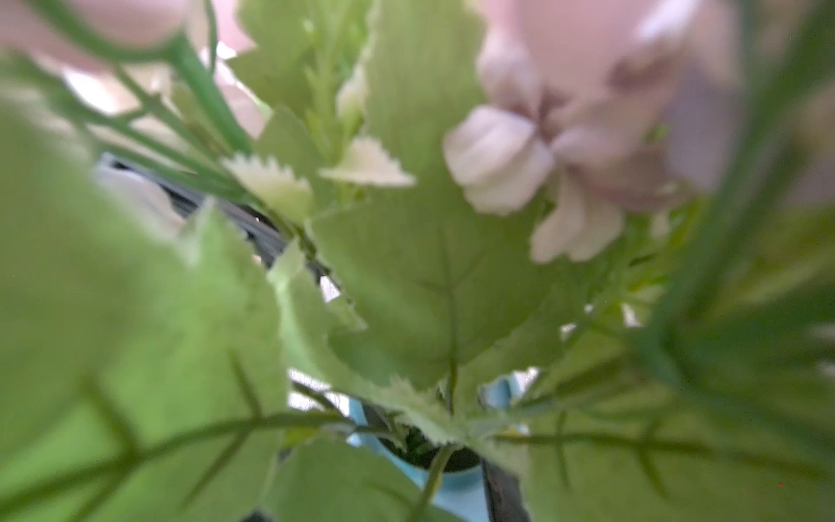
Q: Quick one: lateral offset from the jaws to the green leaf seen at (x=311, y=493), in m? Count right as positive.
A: -0.021
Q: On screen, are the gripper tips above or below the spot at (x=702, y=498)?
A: above
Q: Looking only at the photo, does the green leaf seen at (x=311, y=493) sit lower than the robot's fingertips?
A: yes
